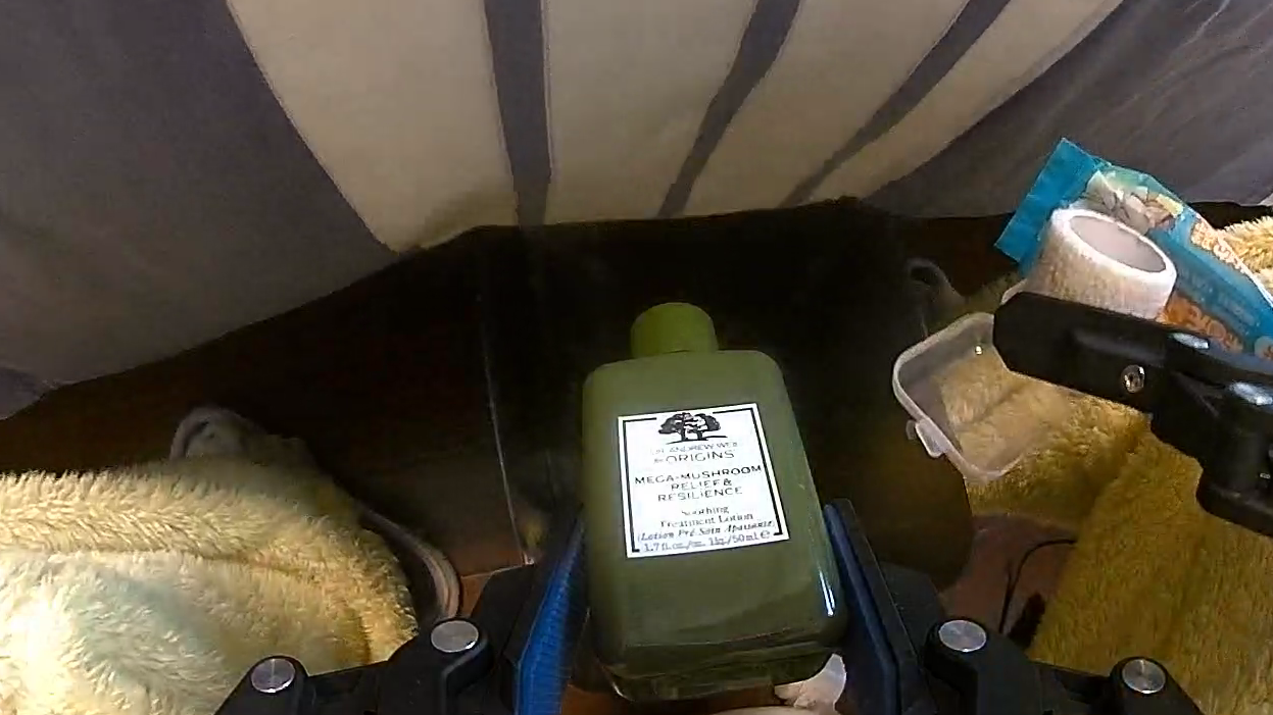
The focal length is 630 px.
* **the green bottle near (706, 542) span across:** 4 centimetres
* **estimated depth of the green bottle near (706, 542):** 10 centimetres
